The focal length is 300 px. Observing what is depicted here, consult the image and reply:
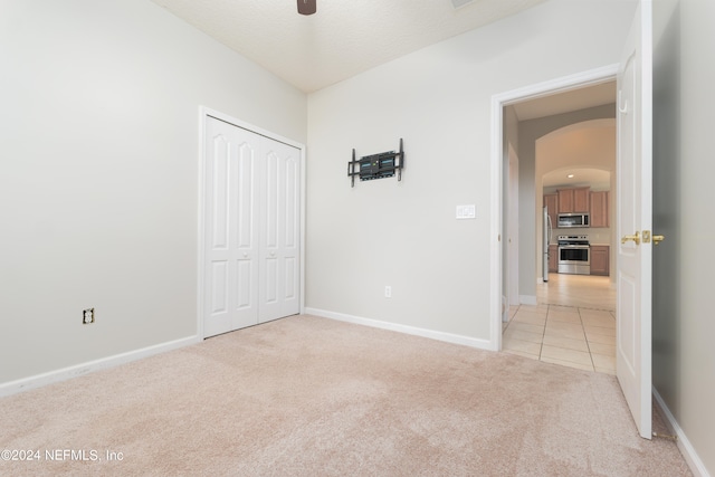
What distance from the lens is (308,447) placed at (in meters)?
1.28

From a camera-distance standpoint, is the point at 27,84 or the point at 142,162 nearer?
the point at 27,84

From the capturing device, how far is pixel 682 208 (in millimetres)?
1354

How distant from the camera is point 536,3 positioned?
2299 mm

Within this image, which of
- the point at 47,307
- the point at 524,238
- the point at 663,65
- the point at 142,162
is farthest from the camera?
the point at 524,238

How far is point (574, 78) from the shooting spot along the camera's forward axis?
2168 mm

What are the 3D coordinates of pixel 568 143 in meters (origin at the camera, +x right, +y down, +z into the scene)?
(3.81, -1.72, 5.43)

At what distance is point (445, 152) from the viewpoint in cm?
274

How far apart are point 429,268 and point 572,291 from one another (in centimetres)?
433

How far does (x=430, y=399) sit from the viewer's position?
66.4 inches

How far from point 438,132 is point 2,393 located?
11.5 ft

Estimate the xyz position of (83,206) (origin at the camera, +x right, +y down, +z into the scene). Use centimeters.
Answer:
(-185, -22, 203)

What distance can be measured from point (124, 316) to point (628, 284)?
10.7ft

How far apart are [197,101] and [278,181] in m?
1.08

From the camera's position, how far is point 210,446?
129cm

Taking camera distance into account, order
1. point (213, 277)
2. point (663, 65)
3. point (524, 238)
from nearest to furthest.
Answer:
point (663, 65)
point (213, 277)
point (524, 238)

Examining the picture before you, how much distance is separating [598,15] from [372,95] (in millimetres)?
1887

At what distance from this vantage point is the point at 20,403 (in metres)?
1.64

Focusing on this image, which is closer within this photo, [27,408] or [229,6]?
[27,408]

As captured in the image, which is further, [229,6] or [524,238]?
[524,238]

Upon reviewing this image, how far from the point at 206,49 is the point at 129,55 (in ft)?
2.25

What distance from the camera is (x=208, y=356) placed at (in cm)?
233

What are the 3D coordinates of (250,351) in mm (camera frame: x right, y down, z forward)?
(-868, 918, 2443)
